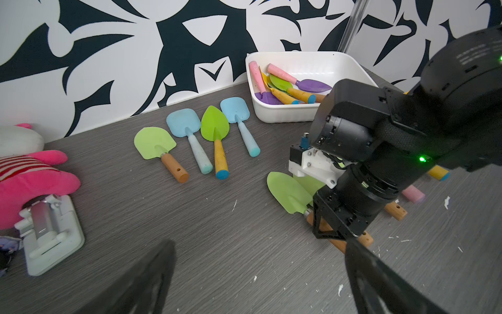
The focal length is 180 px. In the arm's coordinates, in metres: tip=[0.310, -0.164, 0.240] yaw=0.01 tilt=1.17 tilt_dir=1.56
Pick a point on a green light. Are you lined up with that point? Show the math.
Green light: at (421, 158)
Going straight down, the gripper lands at: (248, 287)
Gap right in the image ≈ 0.149 m
Gap up in the image ≈ 0.073 m
Image right, in the arm's axes = (cos(yaw), sin(yaw)) = (cos(0.01), sin(0.01)) = (1.000, 0.010)
Image up, in the arm's axes = (-sin(yaw), cos(yaw)) = (-0.010, 1.000)
Move = gap right × image right + gap up × image up = 0.149 × (1.000, 0.010) + 0.073 × (-0.010, 1.000) = (0.148, 0.074) m
Target = tip + move = (0.310, -0.164) + (0.148, 0.074) = (0.458, -0.090) m
Distance to move = √(0.148² + 0.074²) = 0.165 m
Lined up (within 0.02 m)? 0.165 ≥ 0.02, so no
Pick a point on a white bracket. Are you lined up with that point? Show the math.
White bracket: at (312, 162)
Going straight down, the gripper lands at: (248, 287)
Gap right in the image ≈ 0.096 m
Gap up in the image ≈ 0.143 m
Image right, in the arm's axes = (cos(yaw), sin(yaw)) = (cos(0.01), sin(0.01)) = (1.000, 0.010)
Image up, in the arm's axes = (-sin(yaw), cos(yaw)) = (-0.010, 1.000)
Move = gap right × image right + gap up × image up = 0.096 × (1.000, 0.010) + 0.143 × (-0.010, 1.000) = (0.095, 0.144) m
Target = tip + move = (0.310, -0.164) + (0.095, 0.144) = (0.405, -0.020) m
Distance to move = √(0.095² + 0.144²) = 0.173 m
Lined up (within 0.02 m)? 0.173 ≥ 0.02, so no
